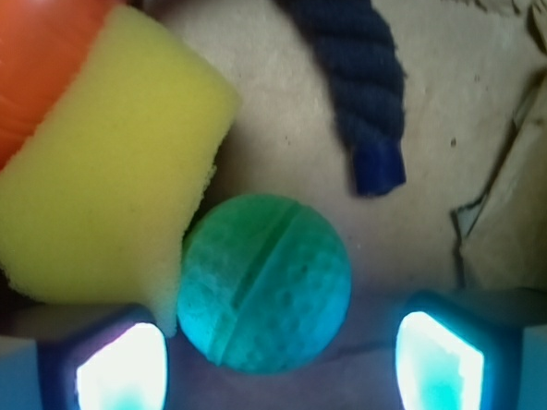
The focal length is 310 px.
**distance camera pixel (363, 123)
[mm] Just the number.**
73

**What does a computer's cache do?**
It keeps recently or often used data close at hand so it can be reached faster.

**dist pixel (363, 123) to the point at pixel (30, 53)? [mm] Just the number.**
69

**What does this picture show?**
A close view from a gripper of a green textured ball with a groove across it, next to a yellow sponge, a dark blue rope end and a shiny orange-red object on a brown cardboard-like surface.

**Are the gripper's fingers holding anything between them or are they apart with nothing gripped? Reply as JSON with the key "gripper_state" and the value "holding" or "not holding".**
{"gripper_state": "not holding"}

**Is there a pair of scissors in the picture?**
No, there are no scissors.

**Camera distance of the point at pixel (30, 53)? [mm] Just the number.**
49

